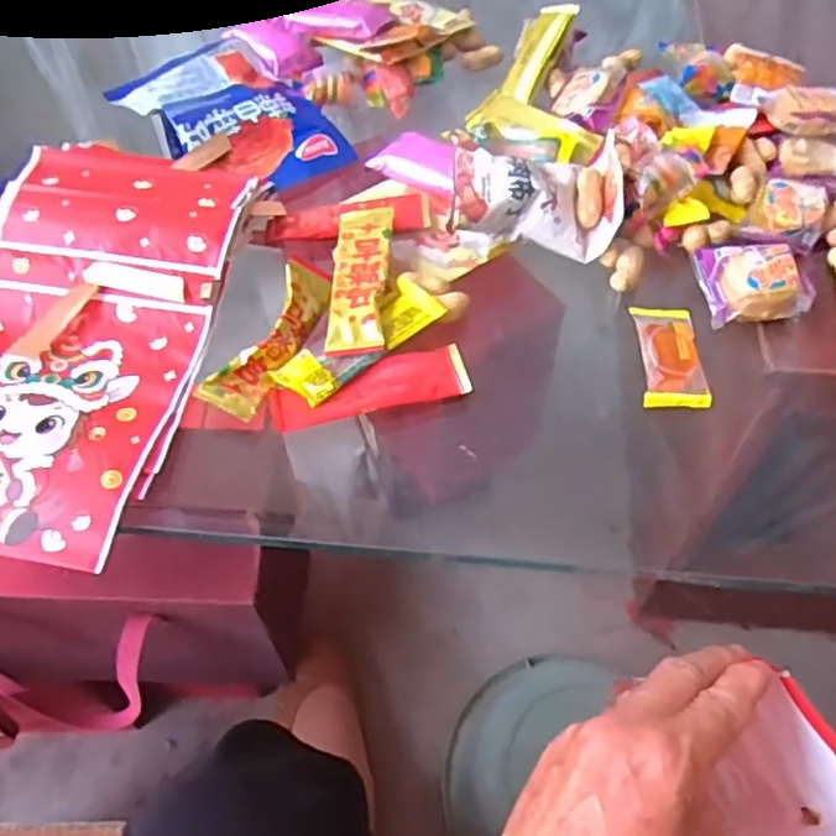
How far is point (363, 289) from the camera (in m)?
0.425
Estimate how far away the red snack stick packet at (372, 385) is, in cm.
40.9
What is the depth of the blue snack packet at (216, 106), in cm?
53.1
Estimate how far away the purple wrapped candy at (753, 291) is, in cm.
42.9
